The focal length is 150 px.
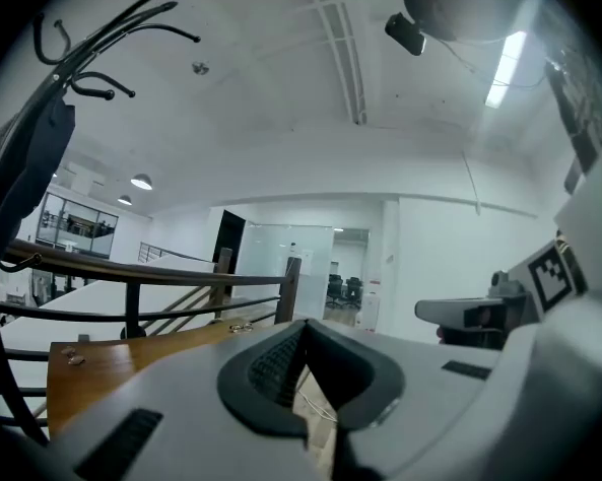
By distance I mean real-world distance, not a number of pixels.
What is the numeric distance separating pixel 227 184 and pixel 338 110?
2400 millimetres

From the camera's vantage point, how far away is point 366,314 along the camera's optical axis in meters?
2.53

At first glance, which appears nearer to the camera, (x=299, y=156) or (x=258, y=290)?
(x=299, y=156)

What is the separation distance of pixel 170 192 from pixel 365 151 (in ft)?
17.64

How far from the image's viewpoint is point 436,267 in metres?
1.35

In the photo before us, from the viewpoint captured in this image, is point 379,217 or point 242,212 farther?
point 242,212

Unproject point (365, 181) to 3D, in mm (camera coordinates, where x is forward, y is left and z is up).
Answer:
(1793, -821, 758)

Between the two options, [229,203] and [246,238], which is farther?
[246,238]

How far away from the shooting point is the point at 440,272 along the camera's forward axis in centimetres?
132.5

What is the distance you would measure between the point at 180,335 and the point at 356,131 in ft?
9.73

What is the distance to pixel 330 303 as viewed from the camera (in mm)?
5280

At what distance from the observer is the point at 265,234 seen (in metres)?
4.65

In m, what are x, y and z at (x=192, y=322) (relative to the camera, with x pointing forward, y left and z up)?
(1.960, 1.736, -1.296)

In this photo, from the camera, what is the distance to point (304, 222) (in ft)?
13.52

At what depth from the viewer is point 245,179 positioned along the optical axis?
262.3 cm

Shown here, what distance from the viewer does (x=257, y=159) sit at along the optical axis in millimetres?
2624

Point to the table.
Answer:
(96, 366)

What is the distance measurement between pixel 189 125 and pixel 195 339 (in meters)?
3.98
